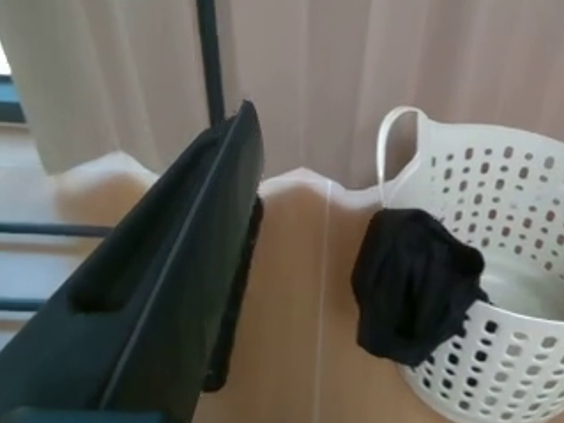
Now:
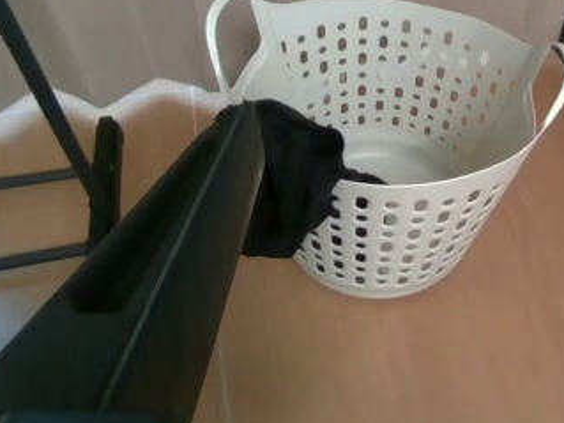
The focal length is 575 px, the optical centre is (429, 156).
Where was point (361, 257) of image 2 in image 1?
[472, 382]
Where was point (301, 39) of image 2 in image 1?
[450, 157]
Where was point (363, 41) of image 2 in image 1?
[504, 169]
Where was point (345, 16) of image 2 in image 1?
[494, 143]
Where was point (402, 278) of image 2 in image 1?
[506, 413]
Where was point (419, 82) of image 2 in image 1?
[550, 216]
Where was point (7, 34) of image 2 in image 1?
[214, 113]
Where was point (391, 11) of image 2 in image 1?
[537, 146]
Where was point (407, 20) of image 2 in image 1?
[551, 156]
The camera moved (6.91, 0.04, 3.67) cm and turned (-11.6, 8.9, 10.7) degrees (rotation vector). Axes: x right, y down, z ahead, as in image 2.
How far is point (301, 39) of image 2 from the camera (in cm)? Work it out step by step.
Match in image 1: (450, 157)
Lens distortion: small
Without the rotation = (450, 157) rotated by (11.6, -8.9, -10.7) degrees = (349, 44)
Parallax in x = 349 - 301 = 48 px
Pixels from centre = 349 - 429 = -80 px
Depth = (focal length * move right - pixels from centre * move ahead) / parallax = (575 * 6.91 - (-80) * 3.67) / 48 = (3973.25 - (-293.6)) / 48 = 4266.85 / 48 = 88.9 cm
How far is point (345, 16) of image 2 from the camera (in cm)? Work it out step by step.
Match in image 1: (494, 143)
Lens distortion: small
Without the rotation = (494, 143) rotated by (11.6, -8.9, -10.7) degrees = (390, 21)
Parallax in x = 390 - 345 = 45 px
Pixels from centre = 390 - 429 = -39 px
Depth = (focal length * move right - pixels from centre * move ahead) / parallax = (575 * 6.91 - (-39) * 3.67) / 45 = (3973.25 - (-143.13)) / 45 = 4116.38 / 45 = 91.5 cm
